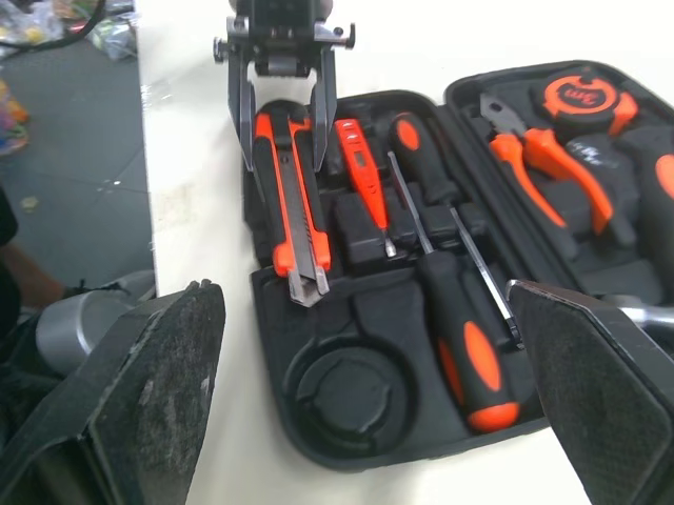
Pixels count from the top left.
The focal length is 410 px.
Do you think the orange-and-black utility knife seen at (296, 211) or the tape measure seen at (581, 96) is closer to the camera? The orange-and-black utility knife
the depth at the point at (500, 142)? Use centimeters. About 27 cm
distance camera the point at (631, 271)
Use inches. About 9 in
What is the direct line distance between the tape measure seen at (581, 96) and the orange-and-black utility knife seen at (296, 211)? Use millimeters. About 225 mm
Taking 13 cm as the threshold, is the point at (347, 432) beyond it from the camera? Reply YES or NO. YES
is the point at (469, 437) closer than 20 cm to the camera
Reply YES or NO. YES
